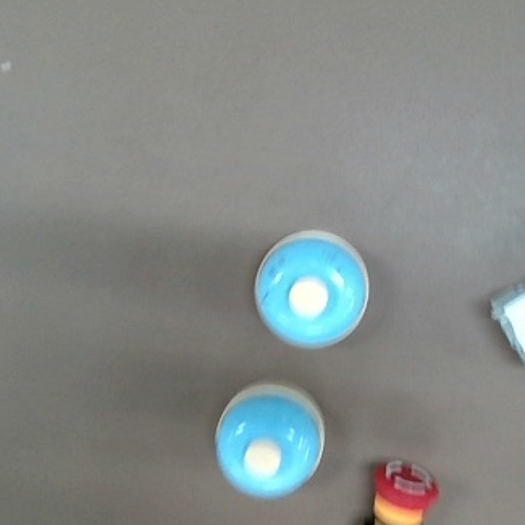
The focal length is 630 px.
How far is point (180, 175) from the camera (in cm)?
35.2
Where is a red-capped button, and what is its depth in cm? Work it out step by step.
Position in the image: (404, 485)
Edge pixels: (375, 478), (438, 491)
Span in the image = √((438 - 375)² + (491 - 478)²) = 64 px
Real span ≈ 3.7 cm
Distance = focal length × real span / span in the image = 630 × 3.7 / 64 = 36.4 cm
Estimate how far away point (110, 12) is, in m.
0.338
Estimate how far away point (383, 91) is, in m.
0.339
